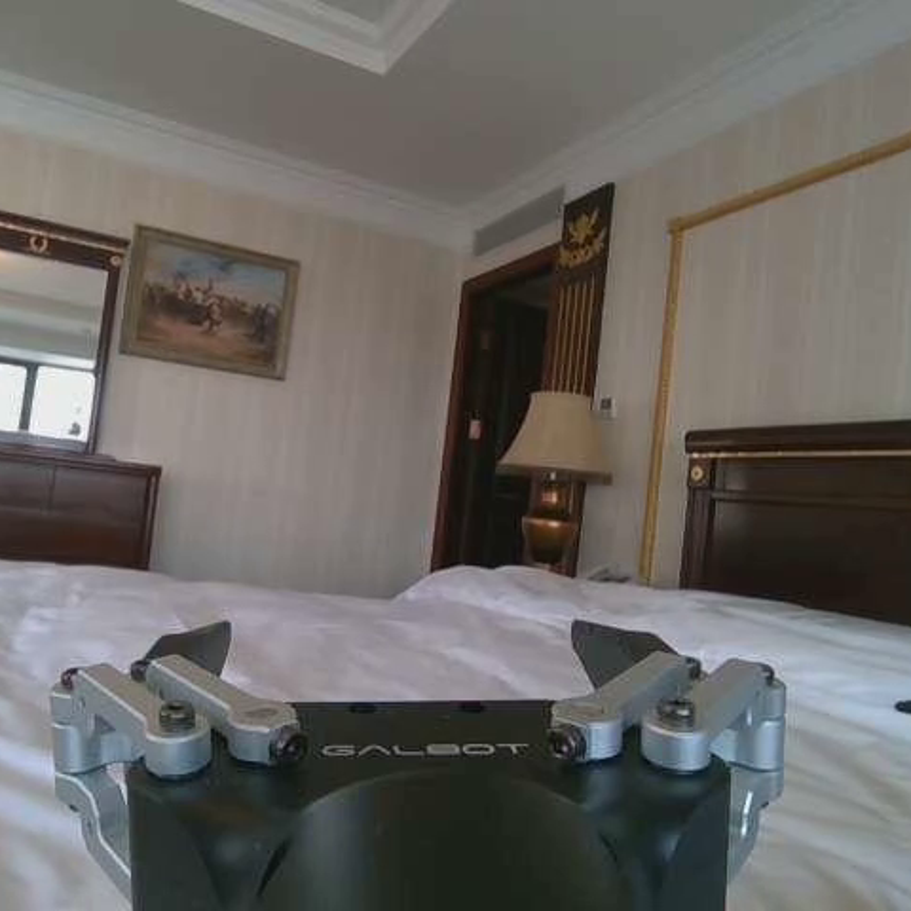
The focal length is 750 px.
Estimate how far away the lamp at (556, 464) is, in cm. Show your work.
Physical size ≈ 56.9 cm
Edge pixels: (524, 537), (587, 399)
Size in the image = √((587 − 524)² + (537 − 399)²) = 152 px
Depth = focal length × physical size / size in the image = 750 × 56.9 / 152 = 280.8 cm
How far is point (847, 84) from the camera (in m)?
2.222
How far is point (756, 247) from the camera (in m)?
2.427
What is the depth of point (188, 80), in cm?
309.0
